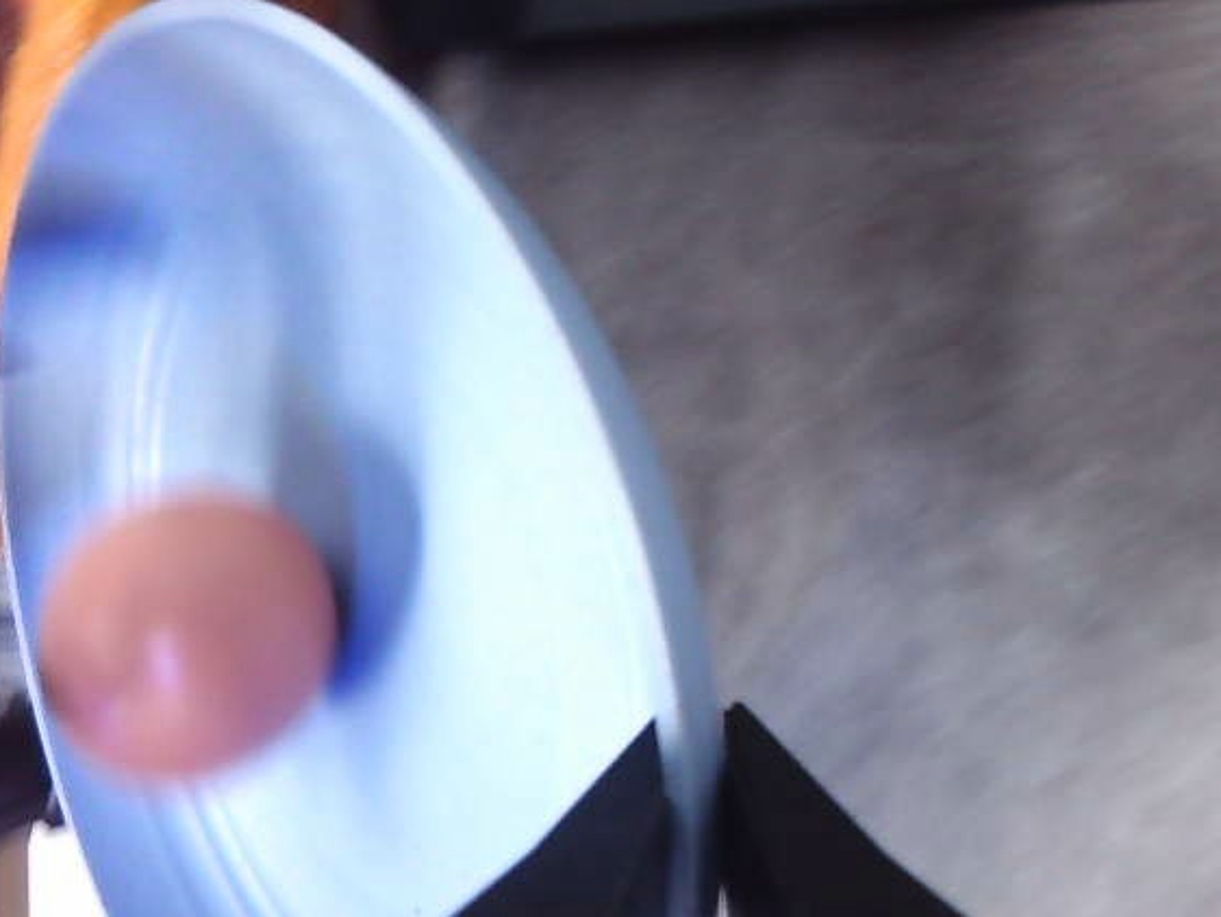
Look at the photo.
How far are the plate at x=279, y=294 and the tan egg at x=187, y=626 from each other? No need to be exact.
Answer: 59mm
I need the width of the tan egg at x=187, y=626. No need to be exact.
Answer: 54mm
Estimate how far from the lens the plate at x=279, y=294 is. No need to be exact.
Answer: 172mm
depth from camera for the tan egg at x=187, y=626
No need to be exact.
Answer: 166mm
